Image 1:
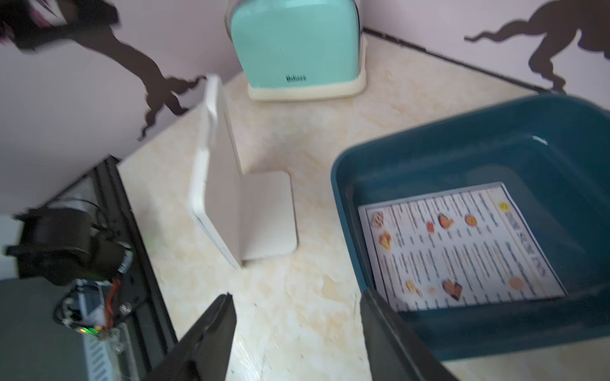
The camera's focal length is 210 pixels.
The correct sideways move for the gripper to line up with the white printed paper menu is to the right.
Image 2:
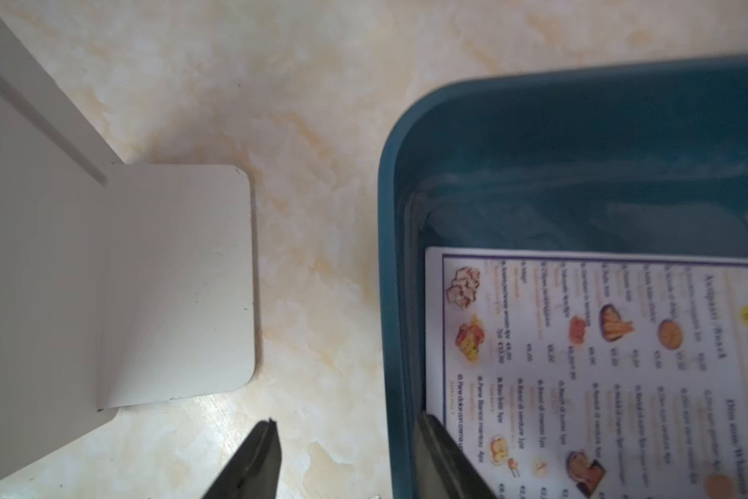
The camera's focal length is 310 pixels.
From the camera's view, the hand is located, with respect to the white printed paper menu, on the left.
